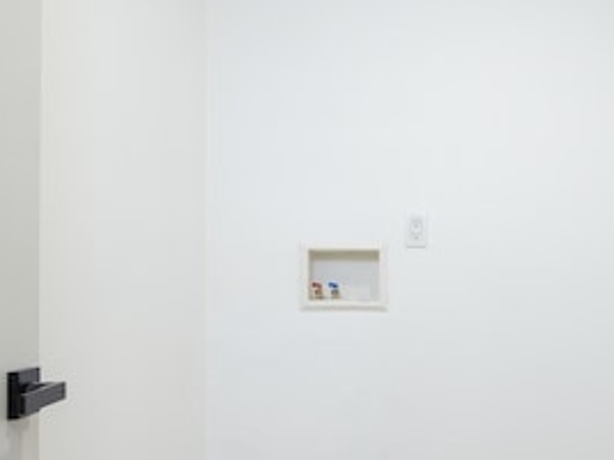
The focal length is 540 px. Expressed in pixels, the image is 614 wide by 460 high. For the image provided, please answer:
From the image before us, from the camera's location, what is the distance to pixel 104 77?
1.43 meters

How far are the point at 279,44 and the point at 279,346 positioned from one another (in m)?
1.00

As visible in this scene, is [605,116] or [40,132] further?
[605,116]

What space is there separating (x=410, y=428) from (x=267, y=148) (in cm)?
106

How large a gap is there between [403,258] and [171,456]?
0.92 metres

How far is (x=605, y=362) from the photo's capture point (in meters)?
1.64

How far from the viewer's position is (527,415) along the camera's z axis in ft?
5.47

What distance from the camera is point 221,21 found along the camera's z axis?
2005 mm

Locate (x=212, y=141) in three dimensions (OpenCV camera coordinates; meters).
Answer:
(-0.27, -0.27, 1.97)

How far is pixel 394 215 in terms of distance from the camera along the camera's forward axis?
1.83 metres

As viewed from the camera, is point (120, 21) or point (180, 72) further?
point (180, 72)

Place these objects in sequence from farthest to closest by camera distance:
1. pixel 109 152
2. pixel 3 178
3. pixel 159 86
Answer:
pixel 159 86 → pixel 109 152 → pixel 3 178

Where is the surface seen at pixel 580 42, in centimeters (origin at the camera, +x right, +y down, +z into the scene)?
(97, -66, 180)

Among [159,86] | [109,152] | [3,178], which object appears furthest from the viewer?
[159,86]

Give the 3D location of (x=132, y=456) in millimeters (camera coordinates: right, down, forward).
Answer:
(-406, 571, 1413)

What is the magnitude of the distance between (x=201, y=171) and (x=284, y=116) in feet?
1.07

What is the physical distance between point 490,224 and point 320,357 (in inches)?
29.2

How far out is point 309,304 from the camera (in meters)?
1.84

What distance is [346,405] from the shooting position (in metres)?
1.78

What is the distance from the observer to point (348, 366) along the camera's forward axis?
1.80 m

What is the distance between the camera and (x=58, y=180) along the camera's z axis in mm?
1244

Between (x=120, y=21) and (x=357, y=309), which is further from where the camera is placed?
(x=357, y=309)

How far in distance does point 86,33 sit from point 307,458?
4.34ft
